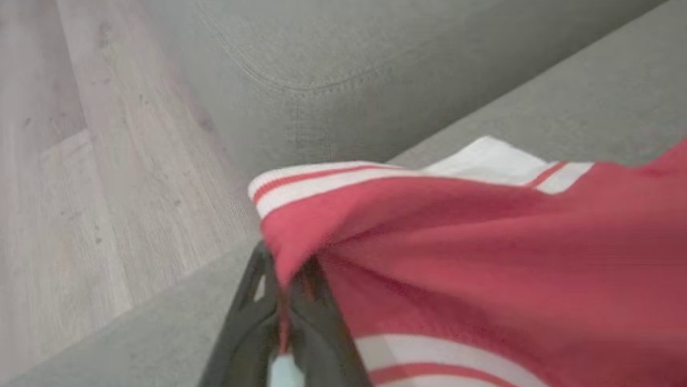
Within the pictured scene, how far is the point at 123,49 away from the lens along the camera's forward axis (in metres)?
0.975

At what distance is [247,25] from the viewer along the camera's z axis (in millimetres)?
362

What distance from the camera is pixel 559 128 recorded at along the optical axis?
23.7cm

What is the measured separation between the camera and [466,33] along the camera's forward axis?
0.348m

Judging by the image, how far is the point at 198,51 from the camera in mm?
431

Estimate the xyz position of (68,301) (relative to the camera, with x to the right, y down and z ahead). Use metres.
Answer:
(-0.458, 0.180, 0.579)

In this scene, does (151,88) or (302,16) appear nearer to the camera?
(302,16)

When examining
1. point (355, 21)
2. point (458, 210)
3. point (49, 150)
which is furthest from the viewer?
point (49, 150)

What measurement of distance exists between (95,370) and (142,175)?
624 millimetres

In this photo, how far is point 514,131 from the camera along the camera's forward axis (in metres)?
0.245

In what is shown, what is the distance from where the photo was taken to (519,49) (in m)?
0.371

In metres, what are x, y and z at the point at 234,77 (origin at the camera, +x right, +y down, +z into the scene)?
(-0.104, -0.112, 0.369)

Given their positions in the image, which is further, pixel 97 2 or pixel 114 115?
pixel 97 2

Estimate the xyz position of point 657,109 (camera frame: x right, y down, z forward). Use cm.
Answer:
(16.3, -4.4, 22.8)

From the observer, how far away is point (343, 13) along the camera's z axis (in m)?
0.338

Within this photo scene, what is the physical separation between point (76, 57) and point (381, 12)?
3.358ft

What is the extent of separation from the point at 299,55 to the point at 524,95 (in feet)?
0.562

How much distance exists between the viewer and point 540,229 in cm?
15.0

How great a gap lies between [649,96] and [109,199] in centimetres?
76.6

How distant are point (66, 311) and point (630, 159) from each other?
72.3cm

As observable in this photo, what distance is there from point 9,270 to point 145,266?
0.943ft

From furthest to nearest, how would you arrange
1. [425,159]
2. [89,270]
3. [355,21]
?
[89,270] > [355,21] > [425,159]

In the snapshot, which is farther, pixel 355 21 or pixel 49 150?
pixel 49 150
